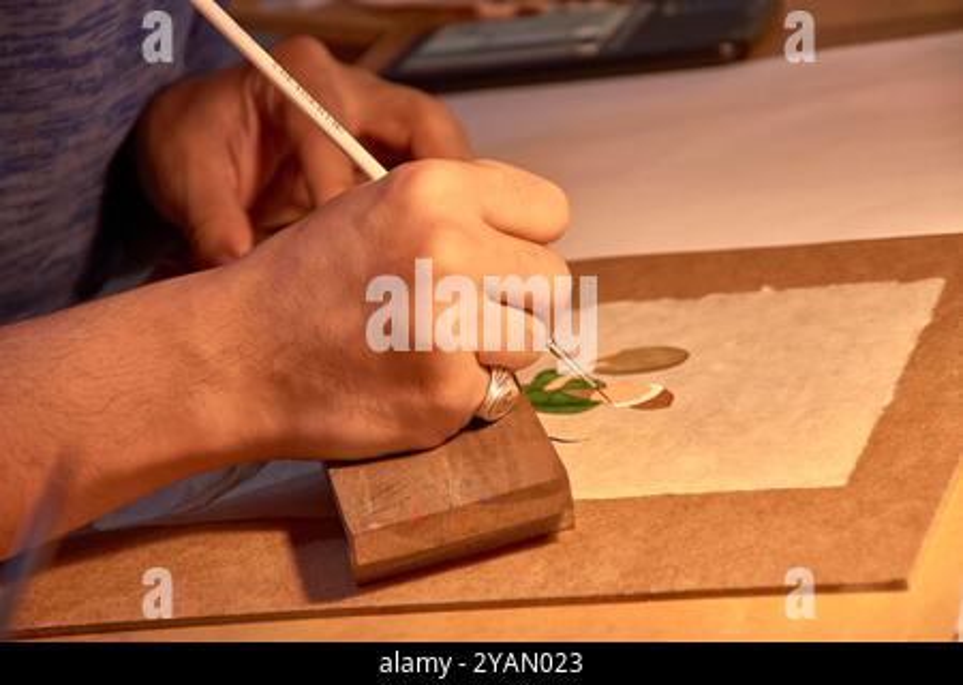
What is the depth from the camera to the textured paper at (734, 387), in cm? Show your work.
Edges: (541, 413), (895, 392)
Physical span across the view ~ 11.5 cm
Span in pixels = sqrt((895 - 541)**2 + (413 - 392)**2) = 355 px
Focal length ~ 2960 px
Depth = focal length * physical span / span in pixels = 2960 * 11.5 / 355 = 95.9 cm
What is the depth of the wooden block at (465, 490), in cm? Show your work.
Edges: (341, 521), (560, 458)
Physical span across the view ~ 6.8 cm
Span in pixels = sqrt((560 - 341)**2 + (521 - 458)**2) = 228 px
Depth = focal length * physical span / span in pixels = 2960 * 6.8 / 228 = 88.3 cm
